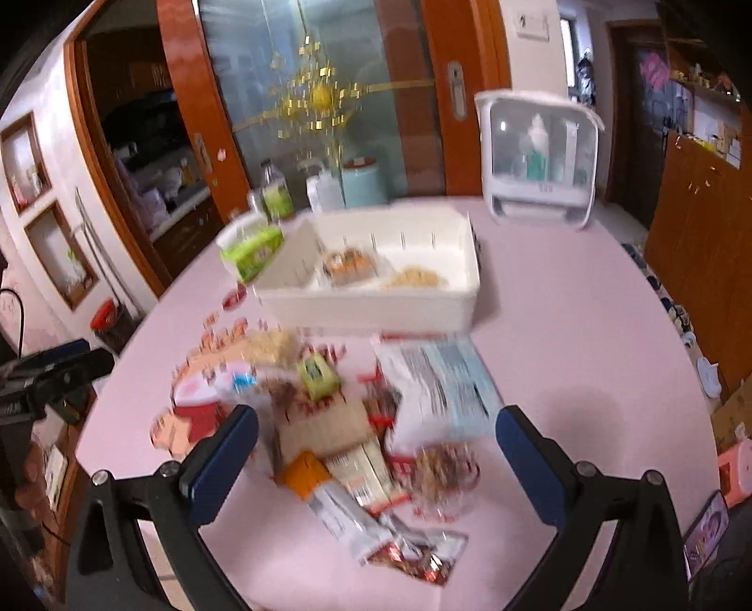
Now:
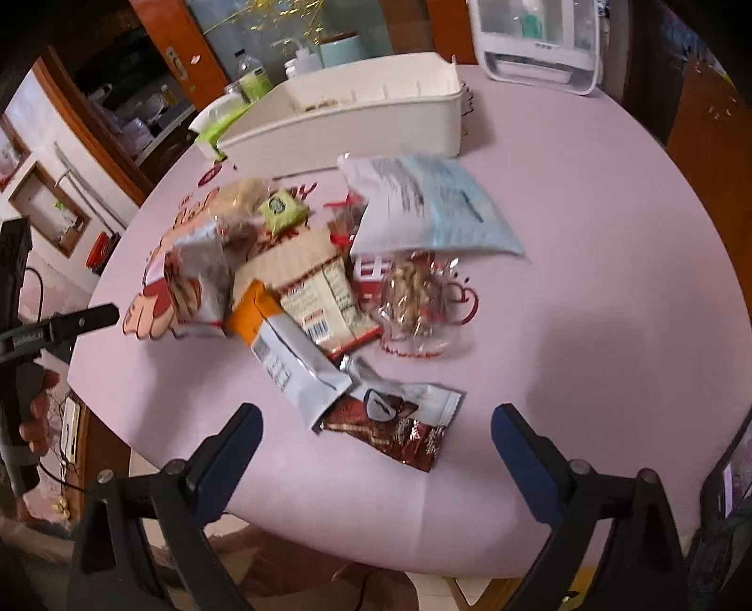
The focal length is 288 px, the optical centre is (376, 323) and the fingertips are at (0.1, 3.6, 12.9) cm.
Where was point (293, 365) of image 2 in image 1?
[345, 521]
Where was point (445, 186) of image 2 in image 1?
[462, 382]
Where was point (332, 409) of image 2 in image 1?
[376, 551]
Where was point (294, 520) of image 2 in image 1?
out of view
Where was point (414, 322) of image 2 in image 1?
[436, 496]
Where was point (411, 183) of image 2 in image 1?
[437, 385]
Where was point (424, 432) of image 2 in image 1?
[440, 563]
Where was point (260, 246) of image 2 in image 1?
[299, 404]
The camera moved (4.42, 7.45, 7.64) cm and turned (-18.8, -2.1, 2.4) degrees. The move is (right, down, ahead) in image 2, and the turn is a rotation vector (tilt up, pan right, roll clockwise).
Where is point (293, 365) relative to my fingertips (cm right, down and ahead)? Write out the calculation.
Match in image 1: (345, 521)
Lens distortion: large, but it mostly cancels out here
With the camera's turn undone = (345, 521) rotated by (18.8, 2.1, -2.4) degrees = (365, 404)
Disparity in x = 365 − 293 = 72 px
Pixels from centre = 365 − 376 = -11 px
Depth = (focal length × move right − pixels from centre × move ahead) / disparity = (288 × 4.42 − (-11) × 7.64) / 72 = (1272.96 − (-84.04)) / 72 = 1357 / 72 = 18.8 cm
Right of the camera ≈ -5.7 cm
Down from the camera ≈ 2.8 cm
Offset = (right, down, depth) − fingertips = (-5.7, 2.8, 18.8) − (0.1, 3.6, 12.9) = (-5.8, -0.8, 5.9) cm
Between the fingers? no
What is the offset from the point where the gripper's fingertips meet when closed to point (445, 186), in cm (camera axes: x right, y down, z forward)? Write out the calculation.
Match in image 1: (462, 382)
Lens distortion: too large to triangulate
Depth ≈ 21.2 cm
Right of the camera ≈ 5.6 cm
Down from the camera ≈ -11.2 cm
Offset = (right, down, depth) − fingertips = (5.6, -11.2, 21.2) − (0.1, 3.6, 12.9) = (5.5, -14.8, 8.3) cm
Between the fingers? no
